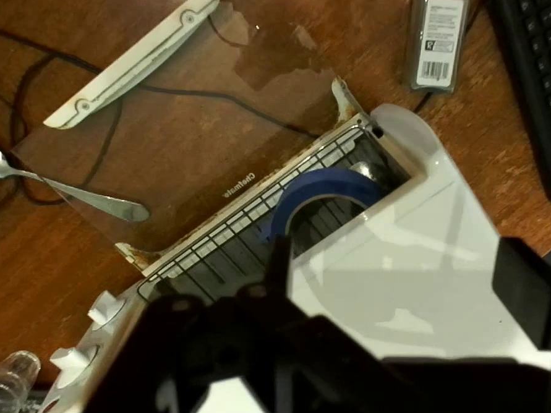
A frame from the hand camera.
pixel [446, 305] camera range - 0.30 meters
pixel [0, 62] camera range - 0.43 meters
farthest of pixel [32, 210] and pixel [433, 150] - Pixel [32, 210]
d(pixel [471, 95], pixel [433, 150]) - 0.22 meters
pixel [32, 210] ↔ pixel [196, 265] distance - 0.18 meters
